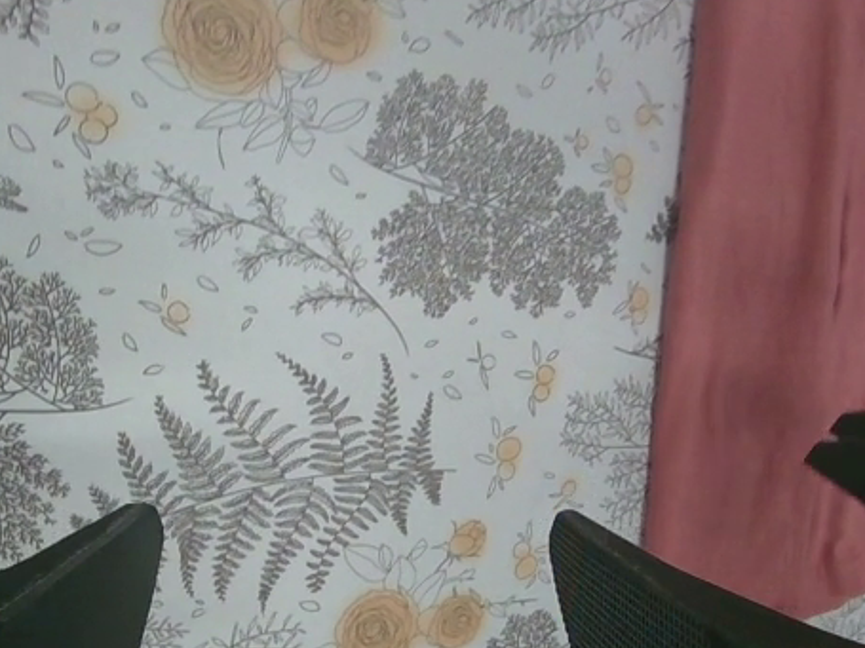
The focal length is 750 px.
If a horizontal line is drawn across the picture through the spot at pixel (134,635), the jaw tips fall above it.
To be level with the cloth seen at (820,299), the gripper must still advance 23 cm.
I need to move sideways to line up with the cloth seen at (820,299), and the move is 25 cm right.
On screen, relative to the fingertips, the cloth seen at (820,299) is higher.
